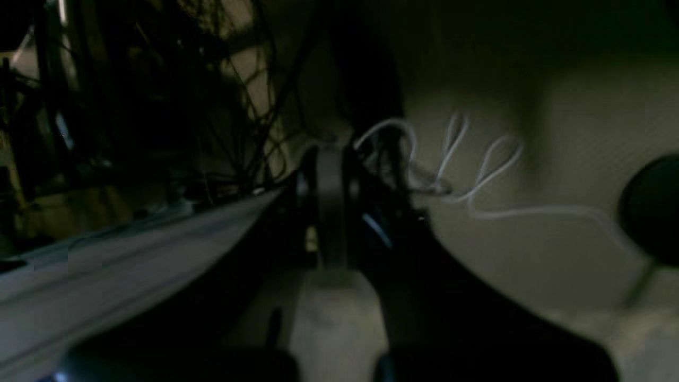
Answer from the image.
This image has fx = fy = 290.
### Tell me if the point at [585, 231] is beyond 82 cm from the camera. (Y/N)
N

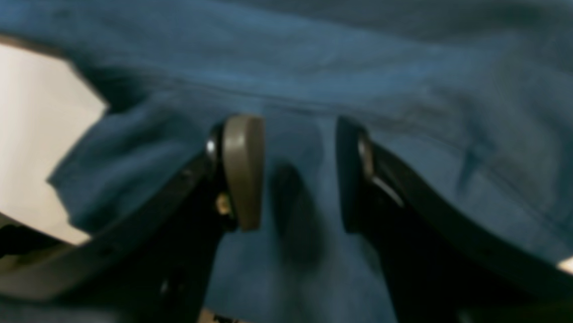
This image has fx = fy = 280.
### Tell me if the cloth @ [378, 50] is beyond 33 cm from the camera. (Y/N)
N

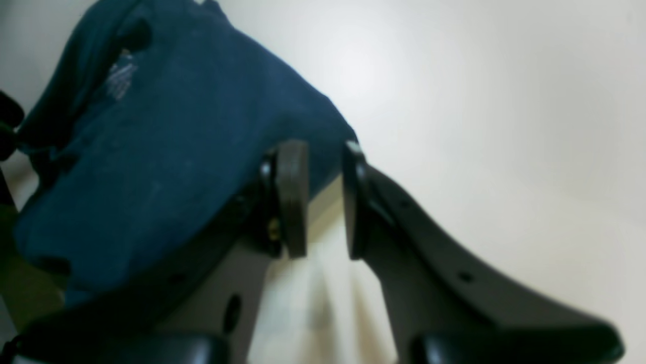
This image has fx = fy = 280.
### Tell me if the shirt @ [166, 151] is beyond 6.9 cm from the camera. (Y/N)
Y

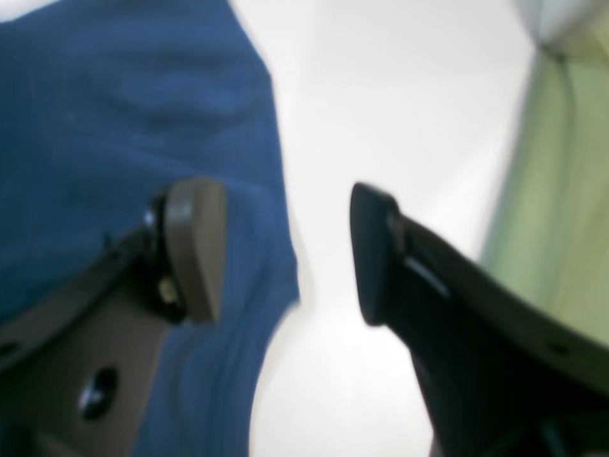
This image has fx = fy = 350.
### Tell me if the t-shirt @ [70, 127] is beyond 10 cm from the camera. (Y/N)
Y

